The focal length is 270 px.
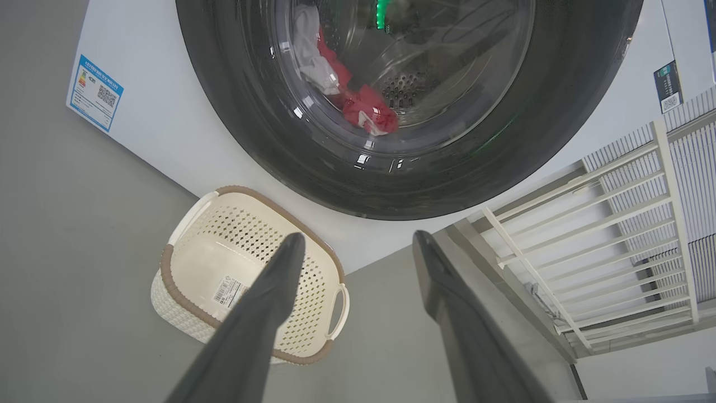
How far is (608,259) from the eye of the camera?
158.5 cm

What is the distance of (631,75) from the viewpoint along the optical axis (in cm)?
31.7

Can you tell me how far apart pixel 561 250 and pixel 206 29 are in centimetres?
197.6

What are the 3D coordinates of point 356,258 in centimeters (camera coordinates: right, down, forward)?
(-0.4, 9.5, 60.4)

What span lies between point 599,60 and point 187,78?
1.686 feet

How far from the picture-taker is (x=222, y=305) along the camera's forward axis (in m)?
0.494

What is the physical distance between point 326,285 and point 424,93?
40.7 centimetres

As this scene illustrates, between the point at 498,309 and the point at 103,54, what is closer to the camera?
the point at 103,54

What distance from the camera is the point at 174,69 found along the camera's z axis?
14.67 inches

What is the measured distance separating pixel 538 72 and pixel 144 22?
49.8 cm

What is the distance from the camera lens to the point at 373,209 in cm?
44.4

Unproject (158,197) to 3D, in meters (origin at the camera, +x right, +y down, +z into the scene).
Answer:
(-0.378, -0.035, 0.502)

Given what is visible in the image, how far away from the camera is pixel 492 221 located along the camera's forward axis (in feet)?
5.433

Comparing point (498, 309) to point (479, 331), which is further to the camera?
point (498, 309)

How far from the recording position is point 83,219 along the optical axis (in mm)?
402

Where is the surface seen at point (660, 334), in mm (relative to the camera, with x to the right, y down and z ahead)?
(2253, 880, 1900)

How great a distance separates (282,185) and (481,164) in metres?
0.330

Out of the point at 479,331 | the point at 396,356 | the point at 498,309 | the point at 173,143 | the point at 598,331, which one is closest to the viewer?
the point at 479,331

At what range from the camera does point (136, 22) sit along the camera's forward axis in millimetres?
337

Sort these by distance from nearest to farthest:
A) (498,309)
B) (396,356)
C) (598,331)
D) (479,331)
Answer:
(479,331)
(396,356)
(498,309)
(598,331)

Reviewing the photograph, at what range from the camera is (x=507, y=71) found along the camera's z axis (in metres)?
0.337

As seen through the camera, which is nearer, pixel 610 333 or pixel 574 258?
pixel 574 258

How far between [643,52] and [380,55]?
1.112ft
